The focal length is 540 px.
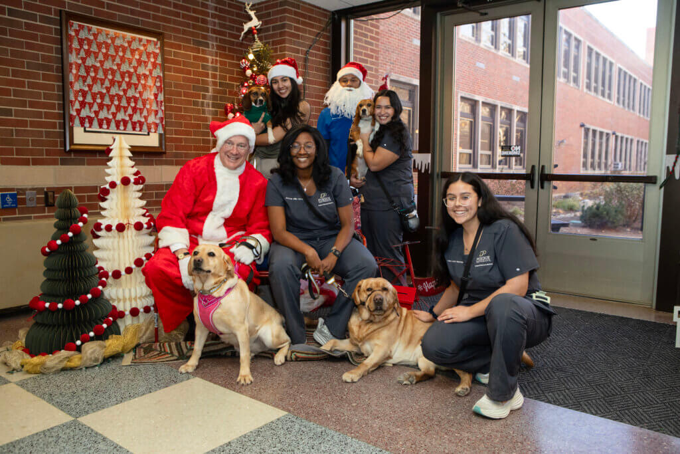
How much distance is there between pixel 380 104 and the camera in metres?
3.86

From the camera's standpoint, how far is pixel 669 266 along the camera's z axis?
414cm

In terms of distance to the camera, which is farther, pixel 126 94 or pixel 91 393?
pixel 126 94

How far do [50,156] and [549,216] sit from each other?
4.05 m

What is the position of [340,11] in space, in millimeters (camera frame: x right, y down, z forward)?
(4, -2268, 5734)

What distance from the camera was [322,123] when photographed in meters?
4.21

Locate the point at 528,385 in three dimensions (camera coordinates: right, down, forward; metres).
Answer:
(0.96, 0.81, 2.78)

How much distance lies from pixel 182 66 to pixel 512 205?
325cm

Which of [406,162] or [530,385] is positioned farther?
[406,162]

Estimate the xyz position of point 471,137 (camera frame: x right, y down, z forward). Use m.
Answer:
(1.23, -0.84, 5.09)

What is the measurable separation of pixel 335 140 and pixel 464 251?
176cm

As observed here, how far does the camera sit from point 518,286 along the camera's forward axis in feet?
8.14

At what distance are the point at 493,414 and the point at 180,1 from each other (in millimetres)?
4374

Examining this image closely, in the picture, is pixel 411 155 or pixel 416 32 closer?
pixel 411 155

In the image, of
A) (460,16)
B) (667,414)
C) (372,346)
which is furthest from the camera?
(460,16)

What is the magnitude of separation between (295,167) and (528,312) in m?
1.71

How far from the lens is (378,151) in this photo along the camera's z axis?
3.96 meters

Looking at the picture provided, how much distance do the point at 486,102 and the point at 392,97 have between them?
1.47 meters

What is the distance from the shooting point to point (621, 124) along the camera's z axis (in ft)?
14.2

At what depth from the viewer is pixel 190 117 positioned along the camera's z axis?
16.5ft

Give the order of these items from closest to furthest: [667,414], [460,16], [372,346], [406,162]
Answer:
[667,414], [372,346], [406,162], [460,16]

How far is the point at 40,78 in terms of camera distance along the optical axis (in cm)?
400

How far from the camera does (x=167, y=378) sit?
112 inches
